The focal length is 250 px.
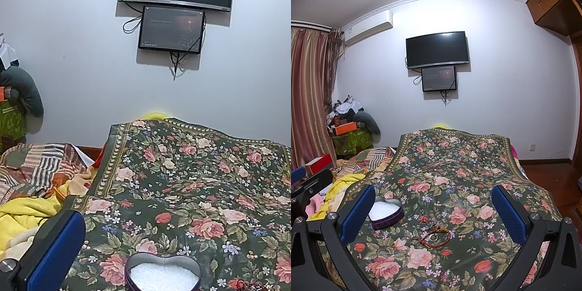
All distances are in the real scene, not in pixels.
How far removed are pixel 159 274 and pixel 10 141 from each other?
1187 millimetres

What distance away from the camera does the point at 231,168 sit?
0.819 meters

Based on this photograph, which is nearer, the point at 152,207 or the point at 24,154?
the point at 152,207

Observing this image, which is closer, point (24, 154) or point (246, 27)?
point (24, 154)

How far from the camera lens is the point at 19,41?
1623 millimetres

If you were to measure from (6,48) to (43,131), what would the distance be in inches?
27.26

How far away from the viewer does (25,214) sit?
0.498m

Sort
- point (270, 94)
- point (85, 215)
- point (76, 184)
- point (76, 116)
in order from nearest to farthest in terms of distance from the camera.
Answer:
point (85, 215) → point (76, 184) → point (270, 94) → point (76, 116)

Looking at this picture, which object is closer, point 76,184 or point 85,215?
point 85,215

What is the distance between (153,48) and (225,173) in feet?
3.369

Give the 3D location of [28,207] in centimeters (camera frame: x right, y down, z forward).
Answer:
(-27.1, 14.0, 51.4)

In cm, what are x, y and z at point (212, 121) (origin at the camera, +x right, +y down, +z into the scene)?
(46.2, -16.9, 167.0)

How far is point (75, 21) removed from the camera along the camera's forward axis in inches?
61.23

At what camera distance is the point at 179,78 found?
1607 millimetres

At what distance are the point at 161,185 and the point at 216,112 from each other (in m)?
1.075

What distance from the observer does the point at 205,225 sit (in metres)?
0.407

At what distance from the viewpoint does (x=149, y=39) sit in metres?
1.485

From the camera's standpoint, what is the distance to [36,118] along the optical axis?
1793 mm

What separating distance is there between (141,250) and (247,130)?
150.0 centimetres

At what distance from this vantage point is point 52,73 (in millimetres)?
1678

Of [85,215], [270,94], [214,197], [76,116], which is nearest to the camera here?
[85,215]

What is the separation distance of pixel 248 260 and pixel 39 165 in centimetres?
99.1

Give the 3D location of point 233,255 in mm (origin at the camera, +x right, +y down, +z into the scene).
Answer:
(131, 172, 343)
